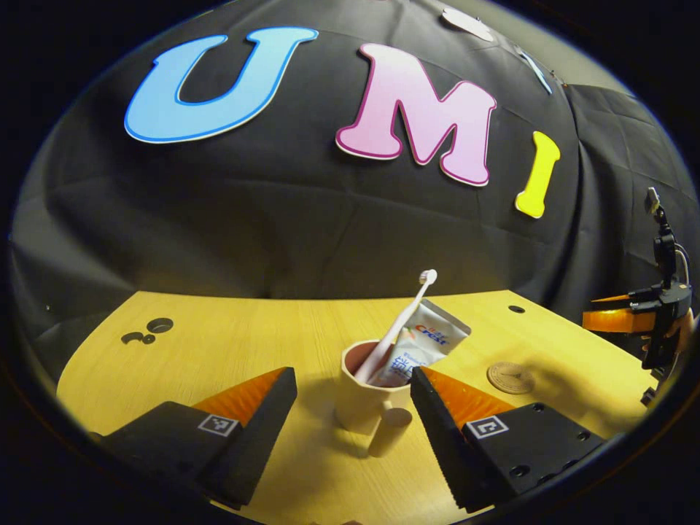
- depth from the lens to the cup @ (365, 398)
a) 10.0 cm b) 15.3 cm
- b)
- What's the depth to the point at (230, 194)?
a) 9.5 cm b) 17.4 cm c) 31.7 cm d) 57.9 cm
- c)
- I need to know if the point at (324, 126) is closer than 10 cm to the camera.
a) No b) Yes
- a)
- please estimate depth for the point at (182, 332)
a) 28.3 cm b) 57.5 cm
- a)
